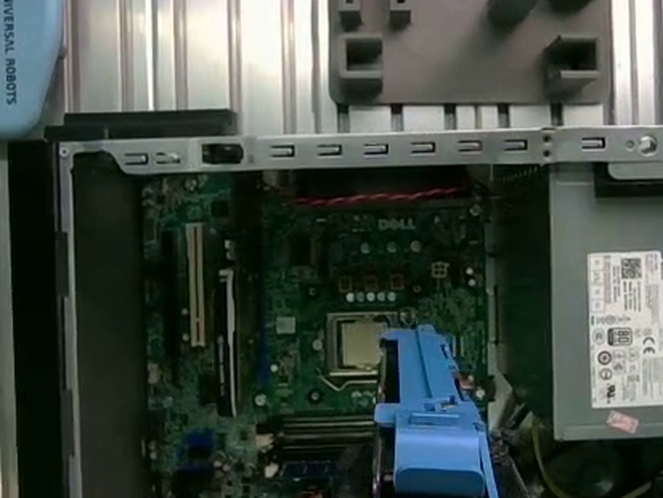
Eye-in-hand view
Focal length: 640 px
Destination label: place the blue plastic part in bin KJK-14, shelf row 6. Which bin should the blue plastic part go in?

The blue plastic part should go in bin KJK-14.

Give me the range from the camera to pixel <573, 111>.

roughly 45.4 cm

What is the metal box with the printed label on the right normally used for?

It is a power supply, which provides electricity to the computer's parts.

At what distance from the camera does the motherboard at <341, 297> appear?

roughly 45.6 cm

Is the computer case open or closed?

The computer case is open, with its insides showing.

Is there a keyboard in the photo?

No, there is no keyboard in view.

